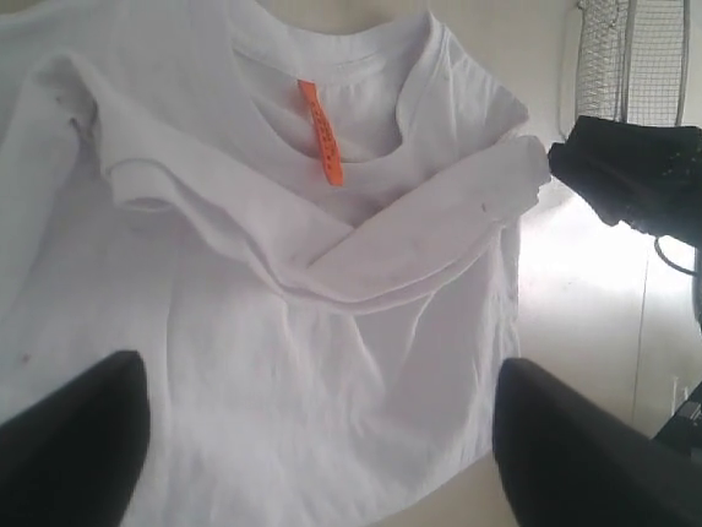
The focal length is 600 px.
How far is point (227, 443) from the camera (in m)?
0.292
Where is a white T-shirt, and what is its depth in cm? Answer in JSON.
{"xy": [320, 327], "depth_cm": 33.6}
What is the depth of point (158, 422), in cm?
26.1
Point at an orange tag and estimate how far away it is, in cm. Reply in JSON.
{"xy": [327, 146], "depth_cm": 30.7}
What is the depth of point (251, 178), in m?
0.271
